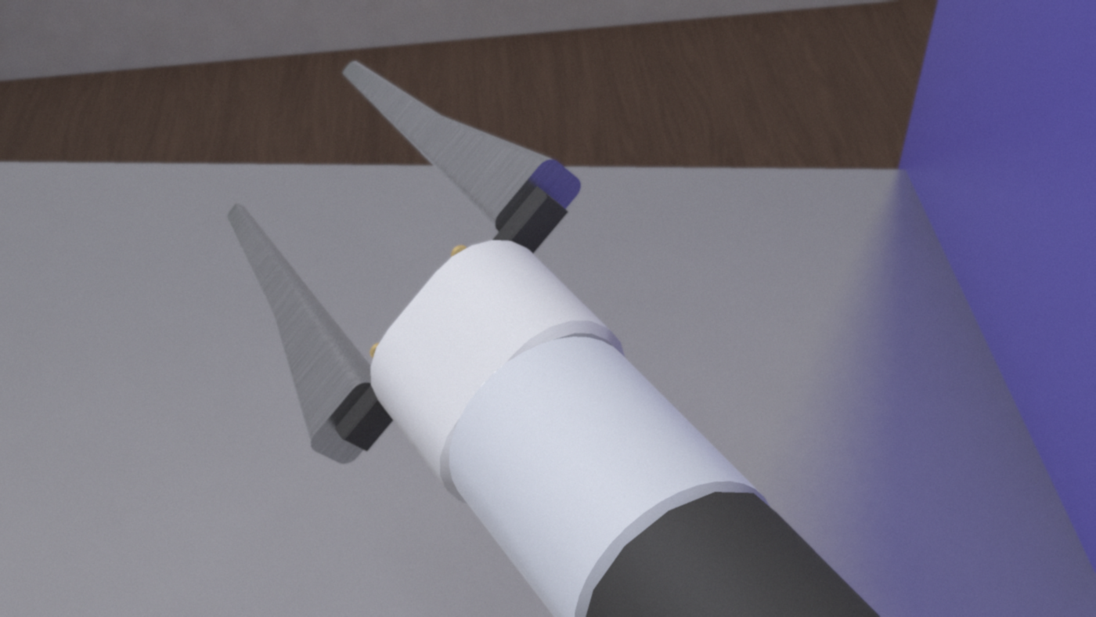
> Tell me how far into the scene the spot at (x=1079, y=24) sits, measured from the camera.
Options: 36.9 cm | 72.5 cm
72.5 cm
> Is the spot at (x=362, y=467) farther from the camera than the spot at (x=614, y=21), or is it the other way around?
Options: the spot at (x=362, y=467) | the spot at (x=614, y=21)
the spot at (x=614, y=21)
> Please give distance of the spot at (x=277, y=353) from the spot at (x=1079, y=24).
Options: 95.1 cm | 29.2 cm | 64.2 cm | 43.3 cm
43.3 cm
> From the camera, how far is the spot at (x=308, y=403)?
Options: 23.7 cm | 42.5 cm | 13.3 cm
42.5 cm
